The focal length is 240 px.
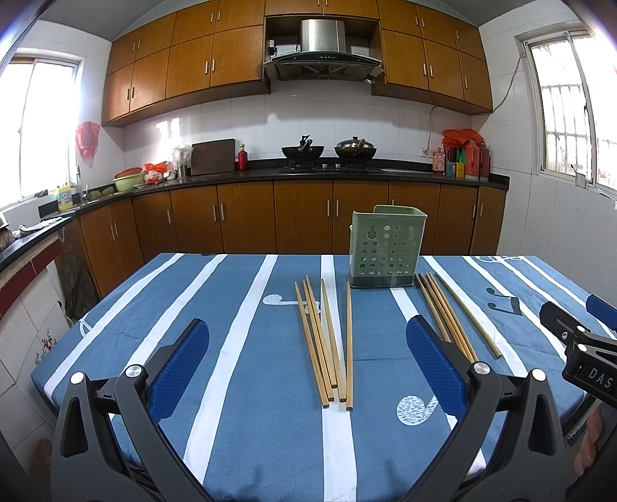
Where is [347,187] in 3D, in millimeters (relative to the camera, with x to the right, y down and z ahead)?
(255, -407, 1481)

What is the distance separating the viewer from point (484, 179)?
1641mm

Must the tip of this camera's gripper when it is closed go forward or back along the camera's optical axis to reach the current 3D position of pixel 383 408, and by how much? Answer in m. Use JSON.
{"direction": "forward", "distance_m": 0.069}

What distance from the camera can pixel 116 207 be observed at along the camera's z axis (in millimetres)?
1259

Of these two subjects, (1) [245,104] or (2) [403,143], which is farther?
(2) [403,143]

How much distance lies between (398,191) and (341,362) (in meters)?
1.454

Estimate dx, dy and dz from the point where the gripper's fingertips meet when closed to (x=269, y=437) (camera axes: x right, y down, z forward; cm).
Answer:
(-3.6, 14.0, 4.1)

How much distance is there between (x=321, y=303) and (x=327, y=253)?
1262mm

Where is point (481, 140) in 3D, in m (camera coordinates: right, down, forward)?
(1.621, -1.026, 1.602)

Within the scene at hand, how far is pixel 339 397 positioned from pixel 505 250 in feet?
7.106

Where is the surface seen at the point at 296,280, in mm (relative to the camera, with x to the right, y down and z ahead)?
(-22, 58, 463)

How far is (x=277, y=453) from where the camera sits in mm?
155

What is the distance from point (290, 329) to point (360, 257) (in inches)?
6.95

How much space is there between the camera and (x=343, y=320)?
0.346 m

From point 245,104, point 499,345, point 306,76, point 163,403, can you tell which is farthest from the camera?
point 245,104

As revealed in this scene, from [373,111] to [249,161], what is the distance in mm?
1177

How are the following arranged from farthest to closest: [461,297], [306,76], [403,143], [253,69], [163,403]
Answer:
[403,143]
[306,76]
[253,69]
[461,297]
[163,403]

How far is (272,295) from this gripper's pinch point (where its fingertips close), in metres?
0.291

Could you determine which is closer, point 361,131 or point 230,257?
point 230,257

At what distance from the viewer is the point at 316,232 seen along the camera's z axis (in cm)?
158.6

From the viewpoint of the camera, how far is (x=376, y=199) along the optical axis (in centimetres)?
151.1

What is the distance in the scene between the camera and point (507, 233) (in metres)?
1.514

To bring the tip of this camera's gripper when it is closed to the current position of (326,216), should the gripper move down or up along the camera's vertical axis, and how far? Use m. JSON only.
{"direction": "up", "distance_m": 0.258}

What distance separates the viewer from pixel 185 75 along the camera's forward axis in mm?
1291

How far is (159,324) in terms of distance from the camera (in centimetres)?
31.4

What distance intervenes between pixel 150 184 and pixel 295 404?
205.2 centimetres
